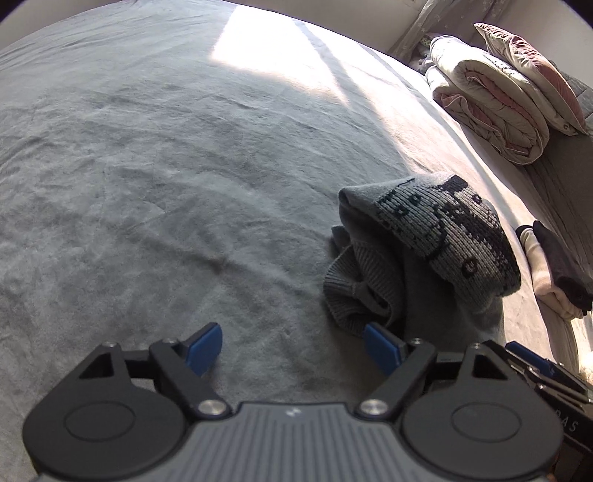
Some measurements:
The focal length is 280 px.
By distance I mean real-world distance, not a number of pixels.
How much distance lies between the spot at pixel 407,82 and the spot at pixel 522,210, point to point? Answer: 0.579 m
I'd like to know how much farther the spot at pixel 407,82 is than the spot at pixel 430,313 from where the camera is. Answer: 0.574 m
Okay, the spot at pixel 285,36 versus the spot at pixel 460,198: which one's closer to the camera? Answer: the spot at pixel 460,198
Roughly how far is the spot at pixel 460,198 from the spot at pixel 430,313 in the actual scene? Answer: 0.086 m
Which is at a greater distance from the camera, the spot at pixel 107,178 or the spot at pixel 522,210? Answer: the spot at pixel 522,210
Could you work out the distance between the spot at pixel 107,178 and the spot at pixel 165,357? Answer: 0.187 m
